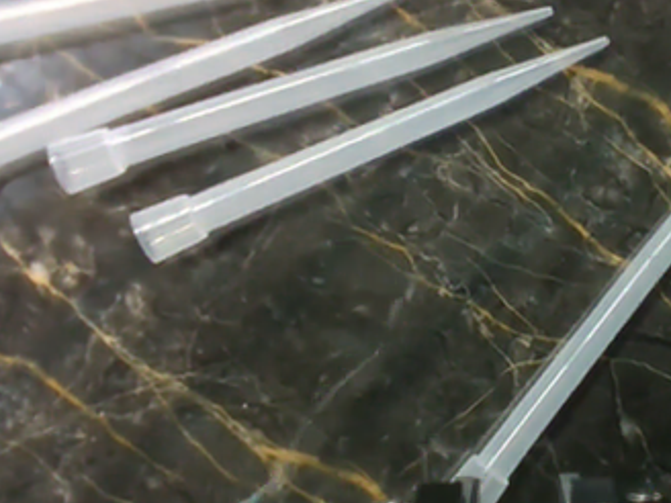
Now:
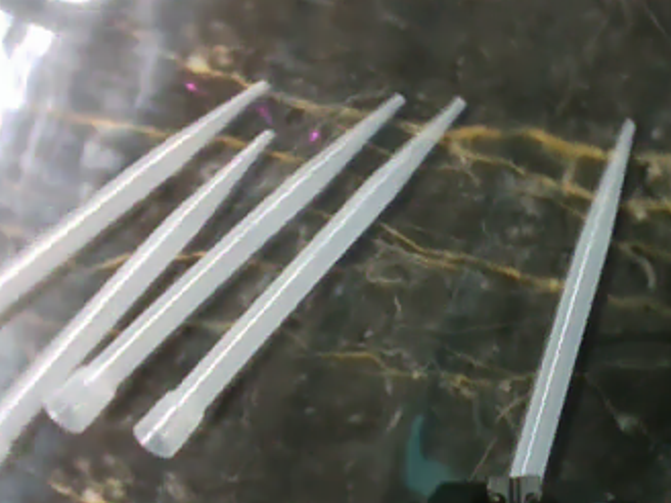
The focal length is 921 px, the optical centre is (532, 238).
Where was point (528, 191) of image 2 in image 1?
[630, 157]
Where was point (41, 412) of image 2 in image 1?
[38, 153]
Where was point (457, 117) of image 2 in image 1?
[591, 55]
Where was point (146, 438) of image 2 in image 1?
[137, 231]
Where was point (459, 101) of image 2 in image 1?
[602, 40]
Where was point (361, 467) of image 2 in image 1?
[345, 361]
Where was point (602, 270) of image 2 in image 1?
[669, 267]
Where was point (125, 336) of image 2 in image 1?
[162, 119]
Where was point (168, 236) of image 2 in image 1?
[255, 40]
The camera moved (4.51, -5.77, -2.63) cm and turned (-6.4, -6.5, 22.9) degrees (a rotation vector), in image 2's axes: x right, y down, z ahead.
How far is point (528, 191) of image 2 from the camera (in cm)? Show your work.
In image 1: (630, 157)
Lens distortion: small
With the camera's turn undone = (630, 157) rotated by (6.4, 6.5, -22.9) degrees = (676, -2)
Disparity in y = -2 - 191 = -193 px
Pixels from centre = -2 - 238 = -240 px
Depth = (focal length * move down - pixels from centre * move ahead) / disparity = (921 * (-5.77) - (-240) * (-2.63)) / (-193) = (-5314.17 - 631.2) / (-193) = -5945.37 / (-193) = 30.8 cm
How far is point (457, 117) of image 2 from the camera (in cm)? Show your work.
In image 1: (591, 55)
Lens distortion: small
With the camera's turn undone = (591, 55) rotated by (6.4, 6.5, -22.9) degrees = (597, -85)
Disparity in y = -85 - 117 = -202 px
Pixels from centre = -85 - 238 = -323 px
Depth = (focal length * move down - pixels from centre * move ahead) / disparity = (921 * (-5.77) - (-323) * (-2.63)) / (-202) = (-5314.17 - 849.49) / (-202) = -6163.66 / (-202) = 30.5 cm
